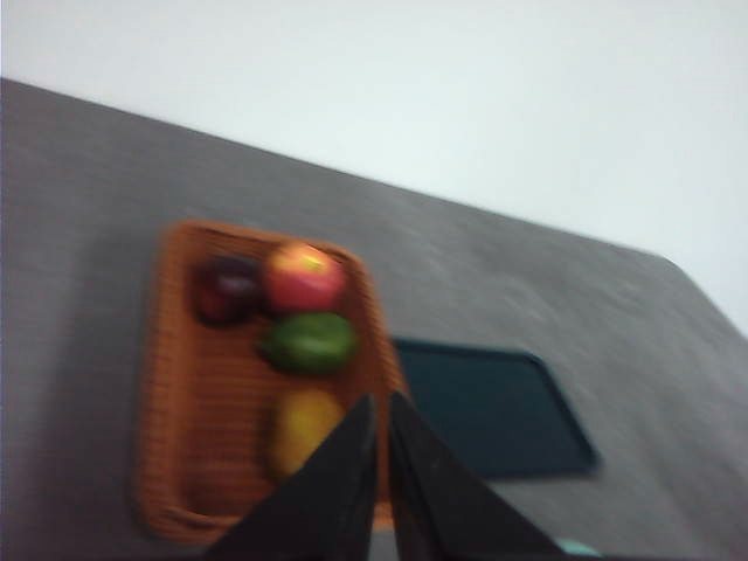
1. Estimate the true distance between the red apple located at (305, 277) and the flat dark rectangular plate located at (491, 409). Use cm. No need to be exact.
Approximately 25 cm.
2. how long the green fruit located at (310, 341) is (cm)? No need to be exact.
I make the green fruit located at (310, 341) about 8 cm.
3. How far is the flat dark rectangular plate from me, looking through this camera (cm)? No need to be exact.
Looks like 56 cm.
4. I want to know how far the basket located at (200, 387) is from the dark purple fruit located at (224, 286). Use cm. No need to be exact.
I'd say 8 cm.
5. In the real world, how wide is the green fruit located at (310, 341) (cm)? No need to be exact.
It measures about 5 cm.
